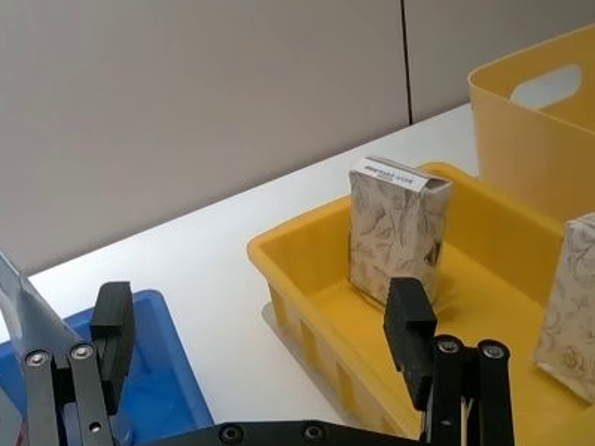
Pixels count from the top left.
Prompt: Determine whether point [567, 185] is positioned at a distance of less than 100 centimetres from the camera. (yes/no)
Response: yes

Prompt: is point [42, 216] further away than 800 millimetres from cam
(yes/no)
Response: no

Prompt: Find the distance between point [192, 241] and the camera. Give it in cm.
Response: 56.4 centimetres

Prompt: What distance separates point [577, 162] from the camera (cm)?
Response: 39.2 centimetres

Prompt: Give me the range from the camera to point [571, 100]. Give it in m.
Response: 0.575 metres

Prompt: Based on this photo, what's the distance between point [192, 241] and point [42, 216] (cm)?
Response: 14.2 centimetres

